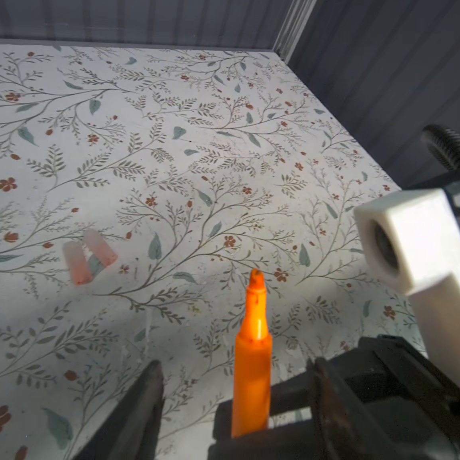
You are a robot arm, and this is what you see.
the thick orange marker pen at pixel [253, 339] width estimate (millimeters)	14
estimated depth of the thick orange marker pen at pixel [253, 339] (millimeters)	100
